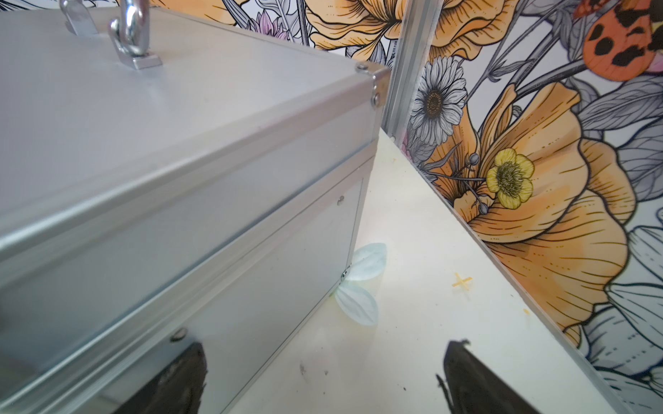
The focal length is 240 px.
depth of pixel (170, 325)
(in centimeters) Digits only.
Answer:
7.7
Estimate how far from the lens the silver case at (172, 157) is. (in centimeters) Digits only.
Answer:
6.4
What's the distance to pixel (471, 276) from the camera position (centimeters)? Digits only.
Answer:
24.2
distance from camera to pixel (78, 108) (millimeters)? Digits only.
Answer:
78
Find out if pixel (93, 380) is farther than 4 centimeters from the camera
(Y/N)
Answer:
Y
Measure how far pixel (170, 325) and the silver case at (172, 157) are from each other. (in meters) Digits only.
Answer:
0.052
